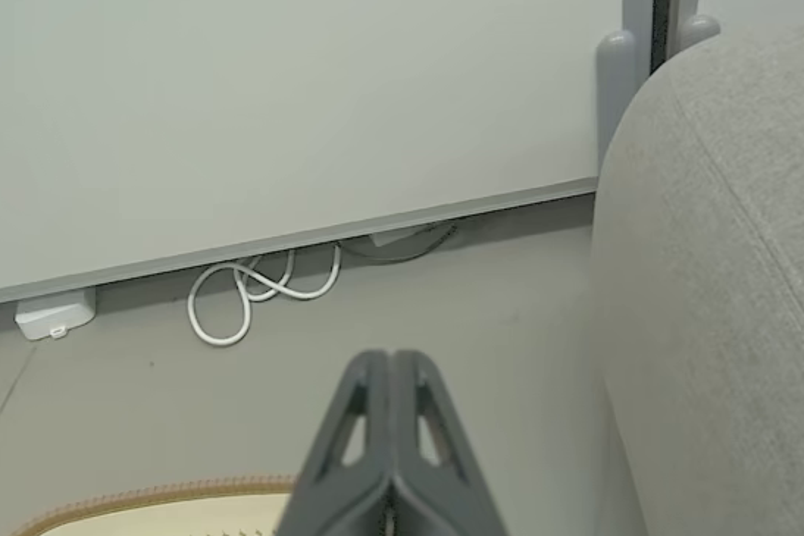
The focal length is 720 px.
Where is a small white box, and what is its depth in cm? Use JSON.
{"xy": [52, 313], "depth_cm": 91.5}
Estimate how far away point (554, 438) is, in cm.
66.9
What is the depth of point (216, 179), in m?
0.794
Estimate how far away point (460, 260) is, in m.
0.882
